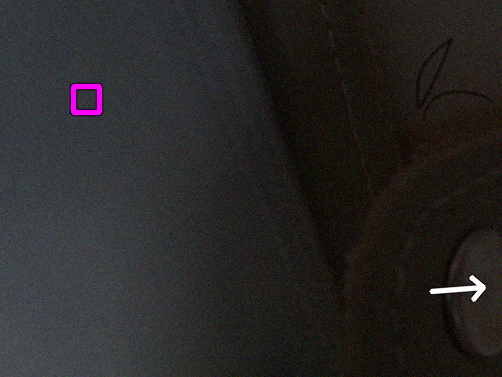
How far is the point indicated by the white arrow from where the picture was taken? 2.3 in.
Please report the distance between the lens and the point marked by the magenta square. 3.4 in.
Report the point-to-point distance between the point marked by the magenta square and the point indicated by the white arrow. 2.0 in.
